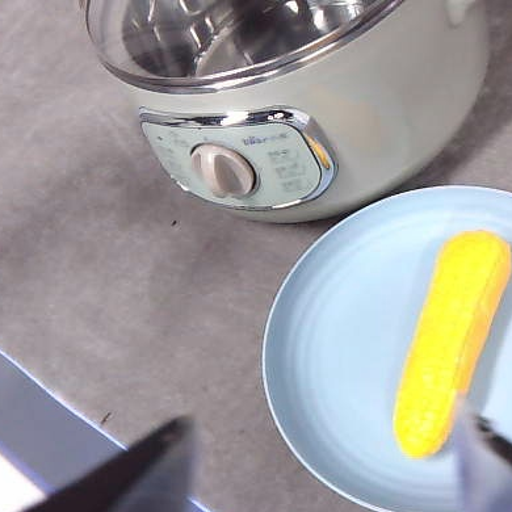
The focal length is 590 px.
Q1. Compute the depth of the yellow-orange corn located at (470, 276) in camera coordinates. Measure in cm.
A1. The yellow-orange corn located at (470, 276) sits about 31.9 centimetres away.

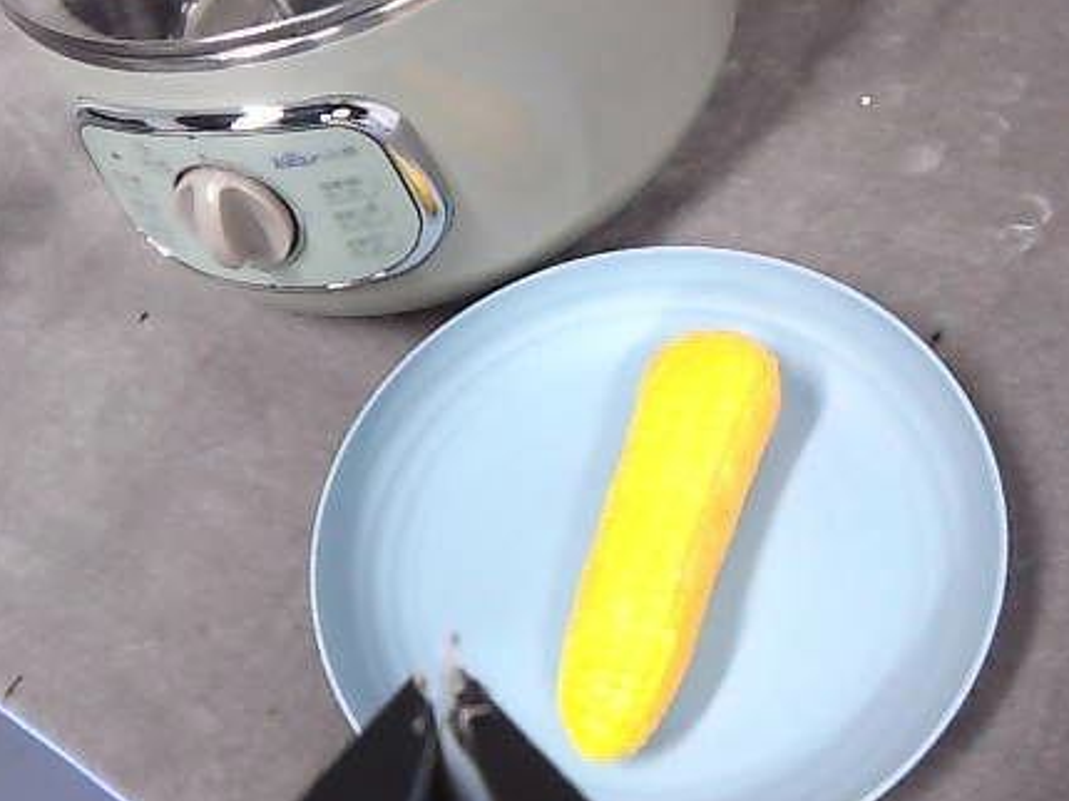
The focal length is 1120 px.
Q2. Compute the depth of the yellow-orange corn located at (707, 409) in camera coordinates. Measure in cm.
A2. The yellow-orange corn located at (707, 409) sits about 32.0 centimetres away.

